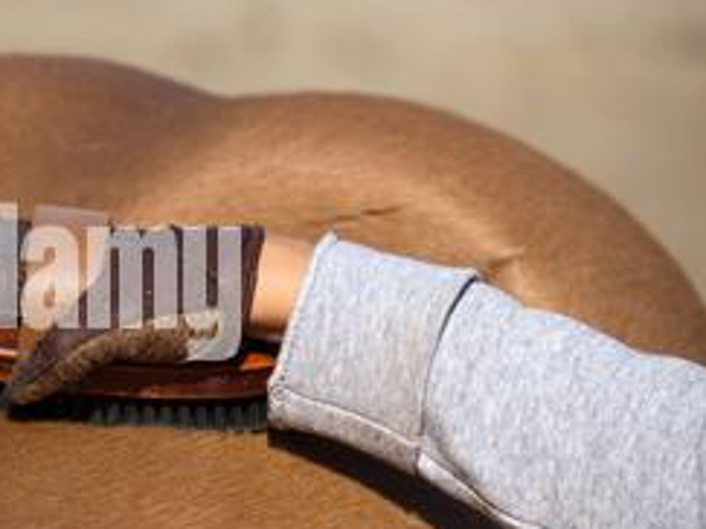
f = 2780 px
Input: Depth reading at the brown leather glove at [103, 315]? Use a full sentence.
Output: Measured from the camera, the brown leather glove at [103, 315] is 1.21m away.
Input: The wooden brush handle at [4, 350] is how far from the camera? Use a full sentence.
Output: As far as I can tell, the wooden brush handle at [4, 350] is 1.24m from the camera.
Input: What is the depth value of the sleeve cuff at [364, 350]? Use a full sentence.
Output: The sleeve cuff at [364, 350] lies at roughly 1.20m from the camera.
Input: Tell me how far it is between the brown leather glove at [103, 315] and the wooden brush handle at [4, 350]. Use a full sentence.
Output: Measured point to point, the brown leather glove at [103, 315] and the wooden brush handle at [4, 350] are 0.06m apart.
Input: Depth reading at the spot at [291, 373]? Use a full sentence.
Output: From the lens, the spot at [291, 373] is about 1.22m away.
